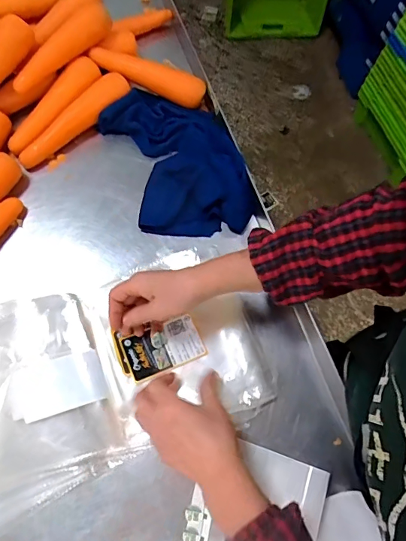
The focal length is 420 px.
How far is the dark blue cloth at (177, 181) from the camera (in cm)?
63.6
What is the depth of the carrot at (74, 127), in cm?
65.2
